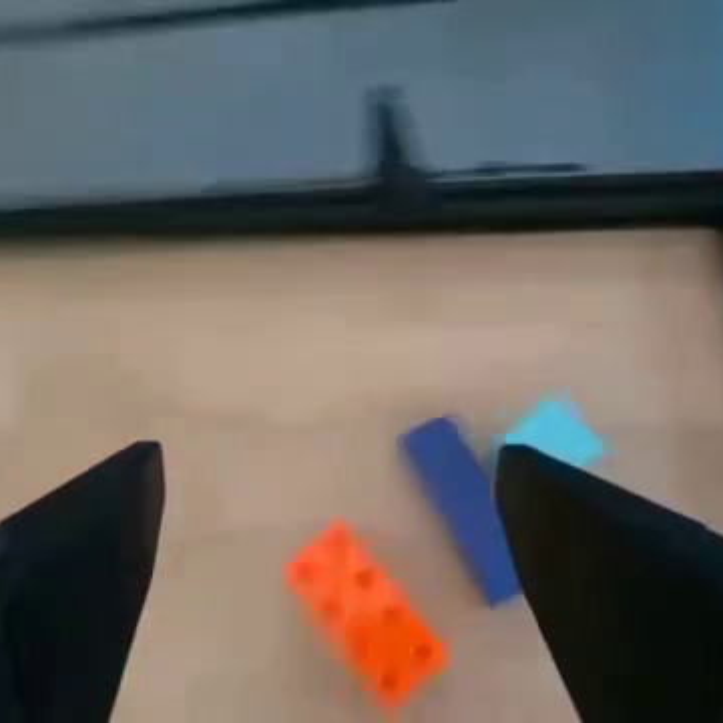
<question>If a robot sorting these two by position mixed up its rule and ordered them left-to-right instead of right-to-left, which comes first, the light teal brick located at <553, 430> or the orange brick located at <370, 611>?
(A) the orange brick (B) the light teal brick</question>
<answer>A</answer>
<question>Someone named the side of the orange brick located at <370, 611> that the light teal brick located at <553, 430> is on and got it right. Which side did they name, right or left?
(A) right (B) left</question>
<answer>A</answer>
